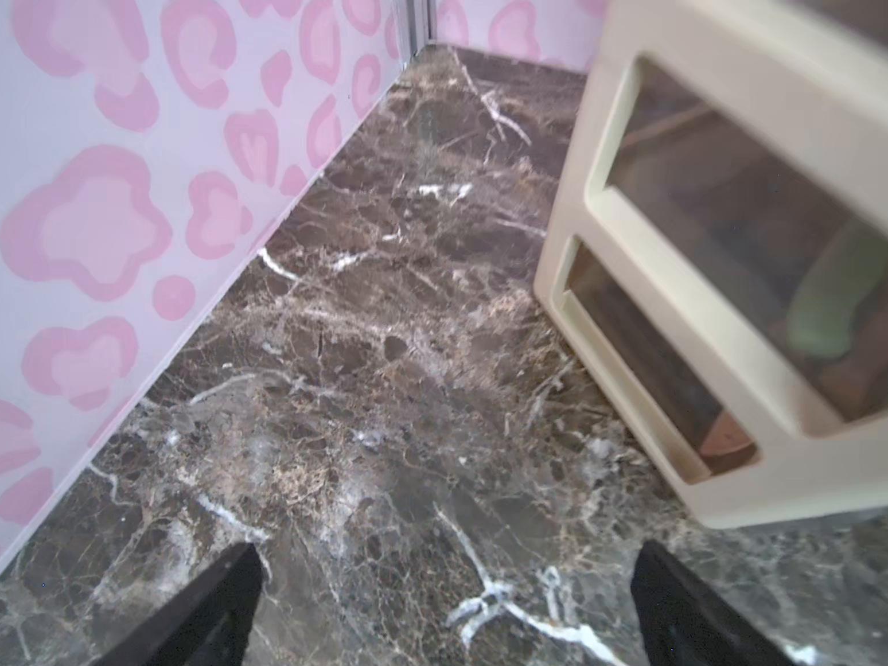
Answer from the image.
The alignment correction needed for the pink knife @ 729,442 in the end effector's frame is 4.8 inches to the right and 0.8 inches down.
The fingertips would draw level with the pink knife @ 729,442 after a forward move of 2.6 inches.
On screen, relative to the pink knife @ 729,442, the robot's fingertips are lower.
